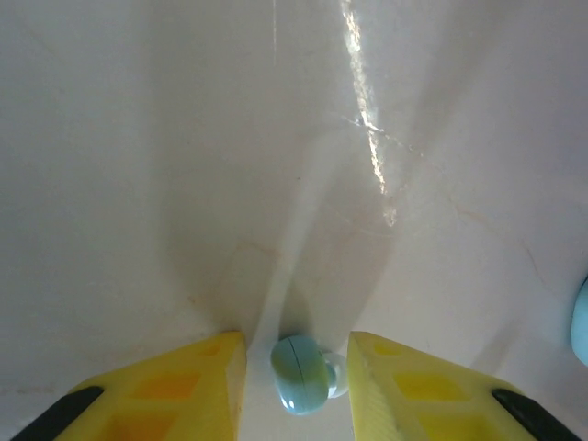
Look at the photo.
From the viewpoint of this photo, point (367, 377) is 7 centimeters away.
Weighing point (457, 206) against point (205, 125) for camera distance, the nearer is point (205, 125).
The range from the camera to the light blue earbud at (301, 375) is 9 centimeters.
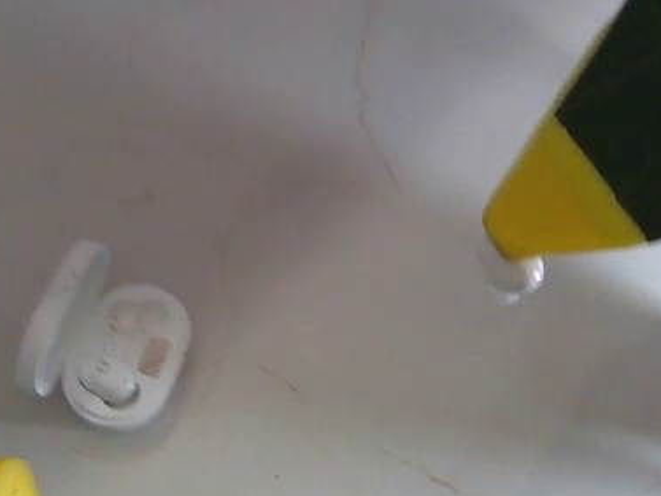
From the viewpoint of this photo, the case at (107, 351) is 27 centimeters away.
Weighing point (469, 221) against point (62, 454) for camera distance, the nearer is point (62, 454).
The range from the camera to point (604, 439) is 33 centimeters.
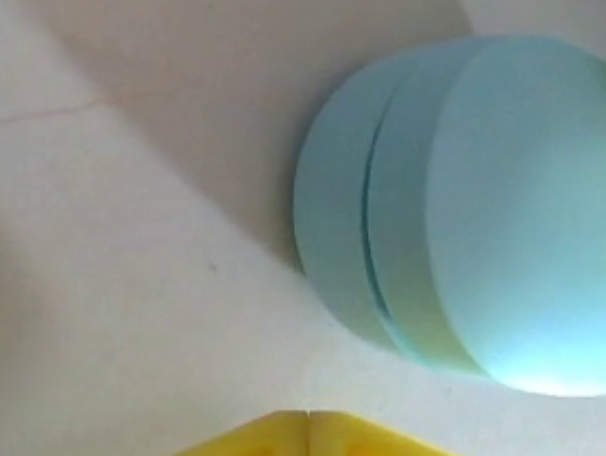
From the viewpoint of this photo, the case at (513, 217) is 9 centimeters away.
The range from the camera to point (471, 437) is 13 centimeters.
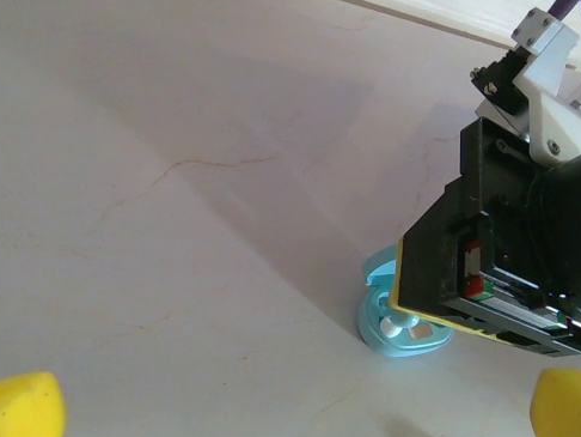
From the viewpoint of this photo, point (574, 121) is 19 centimeters away.
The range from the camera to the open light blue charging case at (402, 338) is 25 centimeters.
